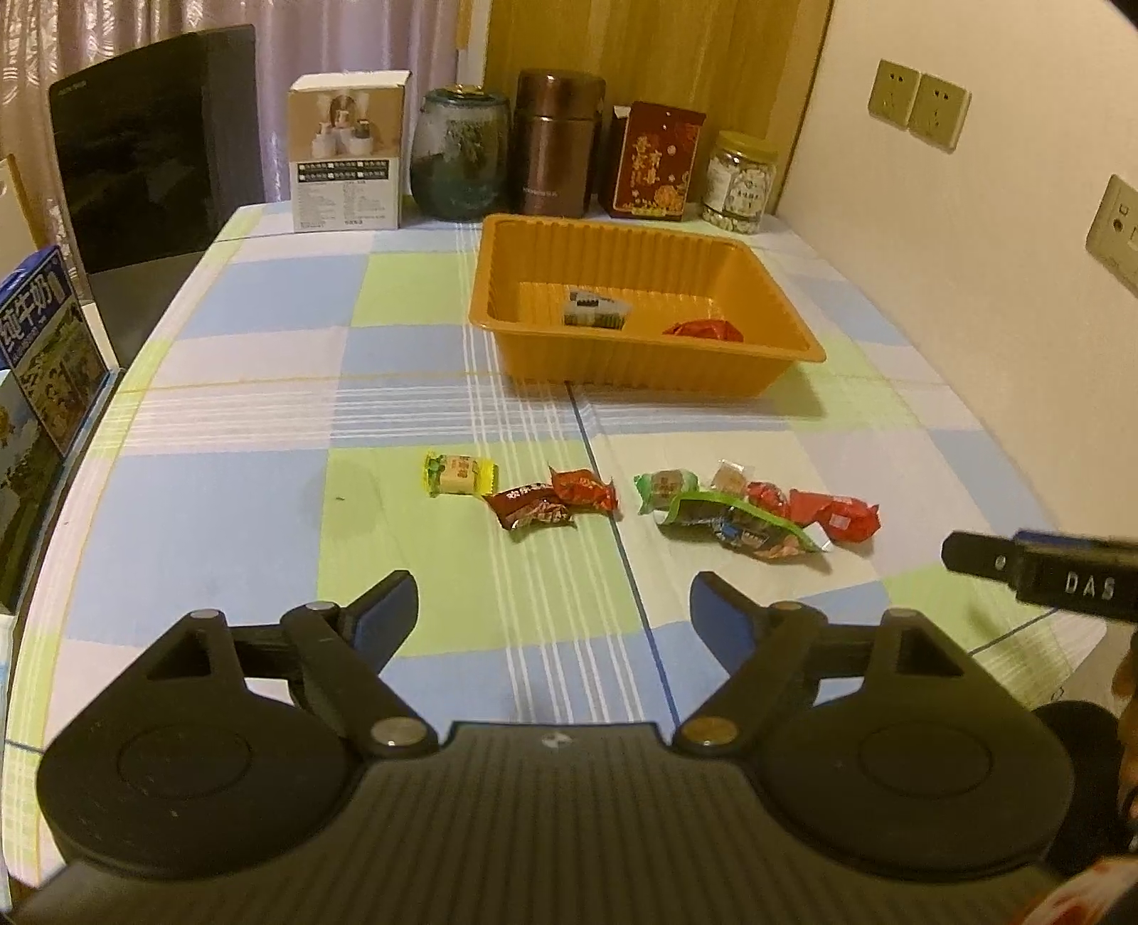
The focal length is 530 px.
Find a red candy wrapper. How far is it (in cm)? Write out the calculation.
Location: (578, 489)
Opposite edges: (551, 482), (615, 495)
Size in pixels = √((615 - 551)² + (495 - 482)²) = 65 px
Physical size ≈ 3.9 cm
Depth = focal length × physical size / size in pixels = 530 × 3.9 / 65 = 31.8 cm
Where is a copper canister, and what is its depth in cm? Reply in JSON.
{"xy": [559, 104], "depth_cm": 54.0}
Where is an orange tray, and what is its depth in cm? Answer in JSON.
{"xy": [673, 277], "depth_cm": 52.4}
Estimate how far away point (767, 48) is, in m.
0.581
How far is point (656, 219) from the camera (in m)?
0.685
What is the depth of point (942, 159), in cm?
44.7
